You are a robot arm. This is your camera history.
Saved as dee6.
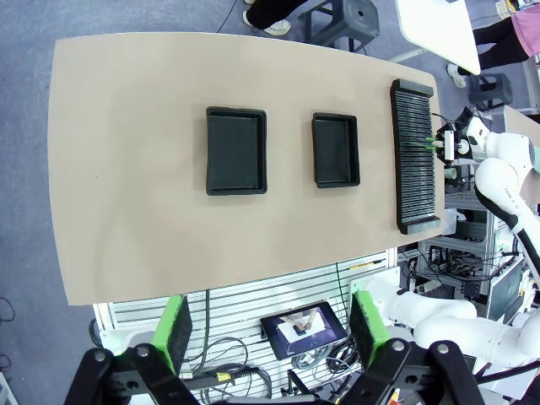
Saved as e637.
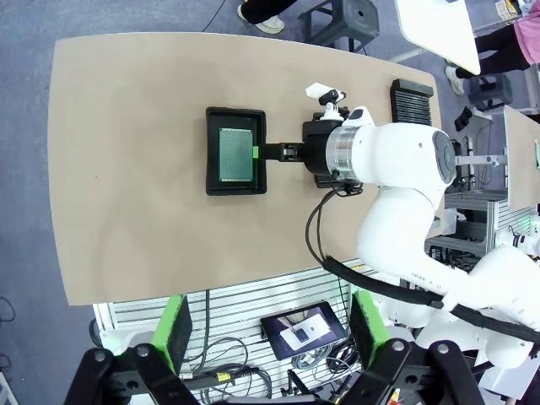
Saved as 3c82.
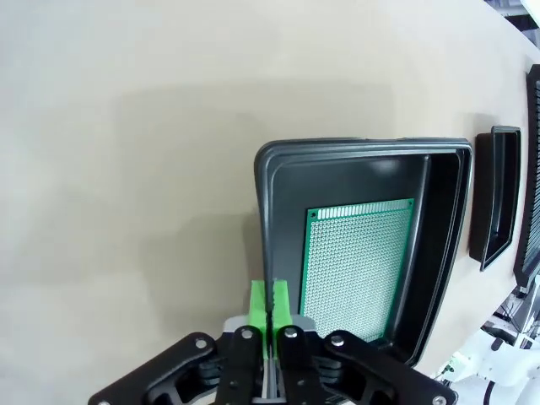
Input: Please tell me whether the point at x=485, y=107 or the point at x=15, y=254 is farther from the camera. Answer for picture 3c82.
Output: I think the point at x=485, y=107.
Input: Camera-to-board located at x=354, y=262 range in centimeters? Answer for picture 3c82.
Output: 17.0 centimetres, roughly.
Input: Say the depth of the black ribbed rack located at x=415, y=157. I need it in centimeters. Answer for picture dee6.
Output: Somewhere near 88.8 centimetres.
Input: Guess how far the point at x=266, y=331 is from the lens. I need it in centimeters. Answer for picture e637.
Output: The point at x=266, y=331 sits about 85.2 centimetres away.
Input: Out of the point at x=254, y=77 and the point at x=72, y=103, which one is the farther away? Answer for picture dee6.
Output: The point at x=254, y=77 is the more distant one.
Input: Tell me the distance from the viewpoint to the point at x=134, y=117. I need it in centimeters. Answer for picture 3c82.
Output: Maybe 14.9 centimetres.
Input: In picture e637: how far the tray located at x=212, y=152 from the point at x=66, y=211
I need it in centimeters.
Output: They're about 34.6 centimetres apart.
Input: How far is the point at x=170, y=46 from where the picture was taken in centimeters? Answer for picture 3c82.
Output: Estimated at 14.8 centimetres.
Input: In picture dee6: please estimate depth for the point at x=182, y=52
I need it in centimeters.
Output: About 60.6 centimetres.
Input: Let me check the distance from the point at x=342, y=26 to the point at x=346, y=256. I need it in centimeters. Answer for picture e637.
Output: That's roughly 121.3 centimetres.
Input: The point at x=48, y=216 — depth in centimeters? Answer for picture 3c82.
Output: I'd say 13.6 centimetres.
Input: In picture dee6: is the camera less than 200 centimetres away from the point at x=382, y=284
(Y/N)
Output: Y
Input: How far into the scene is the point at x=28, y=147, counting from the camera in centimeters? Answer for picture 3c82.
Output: The point at x=28, y=147 sits about 12.3 centimetres away.
